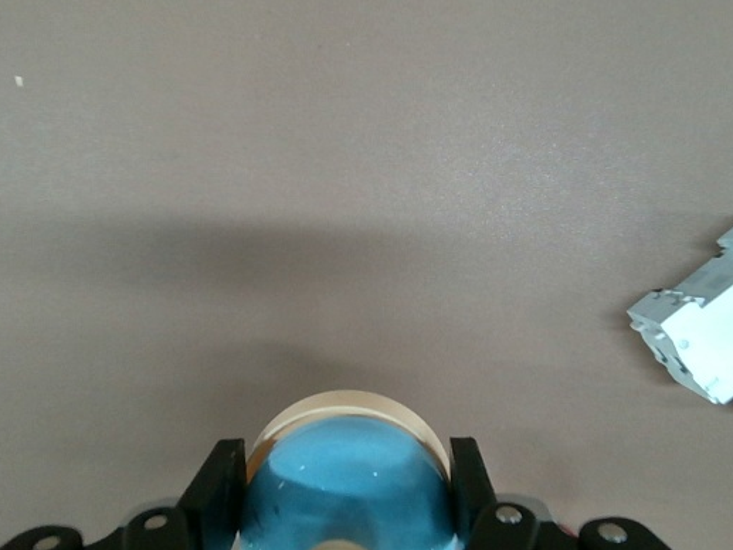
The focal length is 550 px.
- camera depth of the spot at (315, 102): 24.8cm
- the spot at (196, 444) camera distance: 26.8cm
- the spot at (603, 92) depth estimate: 24.0cm
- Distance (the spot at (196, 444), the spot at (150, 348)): 5.1cm
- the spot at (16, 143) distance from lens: 25.9cm
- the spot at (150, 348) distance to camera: 26.5cm
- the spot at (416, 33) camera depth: 24.2cm
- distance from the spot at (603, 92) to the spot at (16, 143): 27.2cm
